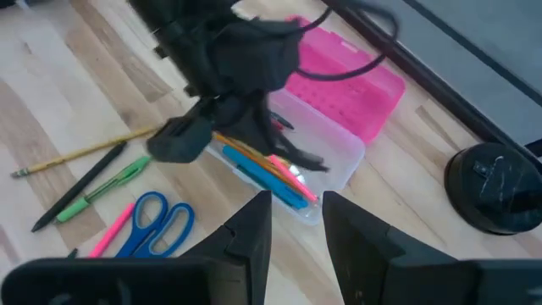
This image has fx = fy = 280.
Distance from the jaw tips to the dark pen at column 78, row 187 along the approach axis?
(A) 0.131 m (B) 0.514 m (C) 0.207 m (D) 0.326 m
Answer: C
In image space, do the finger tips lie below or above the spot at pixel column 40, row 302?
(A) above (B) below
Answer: A
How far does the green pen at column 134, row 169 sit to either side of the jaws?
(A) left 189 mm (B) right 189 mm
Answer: A
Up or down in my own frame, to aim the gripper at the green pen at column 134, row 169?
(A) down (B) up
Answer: A
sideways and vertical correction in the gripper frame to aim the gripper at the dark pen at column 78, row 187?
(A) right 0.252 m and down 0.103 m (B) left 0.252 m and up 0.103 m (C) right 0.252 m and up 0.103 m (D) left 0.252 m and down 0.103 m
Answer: D
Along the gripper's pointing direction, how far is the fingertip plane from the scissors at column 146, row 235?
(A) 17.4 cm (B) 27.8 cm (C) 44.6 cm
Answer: A
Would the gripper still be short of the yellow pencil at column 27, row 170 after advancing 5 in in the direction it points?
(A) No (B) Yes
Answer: B
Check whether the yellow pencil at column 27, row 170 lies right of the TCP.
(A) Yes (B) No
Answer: B
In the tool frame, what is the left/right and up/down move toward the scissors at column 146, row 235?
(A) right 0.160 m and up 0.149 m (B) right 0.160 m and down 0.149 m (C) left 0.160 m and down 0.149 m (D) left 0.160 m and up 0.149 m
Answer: C
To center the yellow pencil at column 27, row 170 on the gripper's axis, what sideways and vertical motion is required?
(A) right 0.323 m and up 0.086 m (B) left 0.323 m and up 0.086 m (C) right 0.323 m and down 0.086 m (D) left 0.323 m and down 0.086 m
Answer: D
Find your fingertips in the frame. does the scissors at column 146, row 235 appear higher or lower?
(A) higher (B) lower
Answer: B
